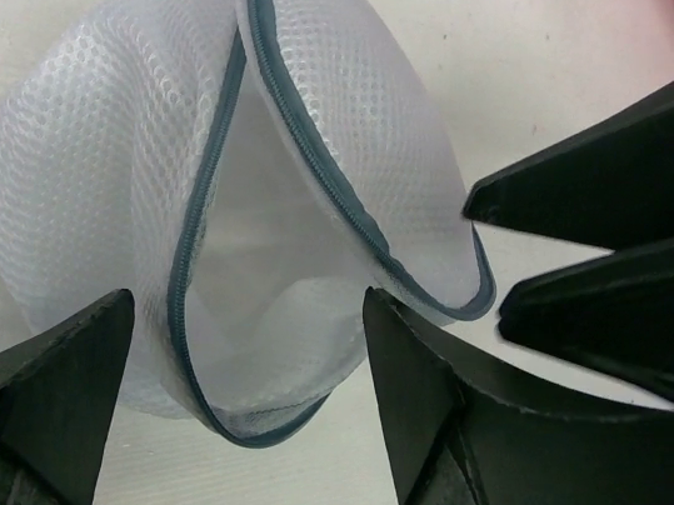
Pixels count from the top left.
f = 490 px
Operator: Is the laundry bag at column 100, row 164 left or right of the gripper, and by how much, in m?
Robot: 0.05 to the left
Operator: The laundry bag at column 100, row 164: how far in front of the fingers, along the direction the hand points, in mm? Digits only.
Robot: 31
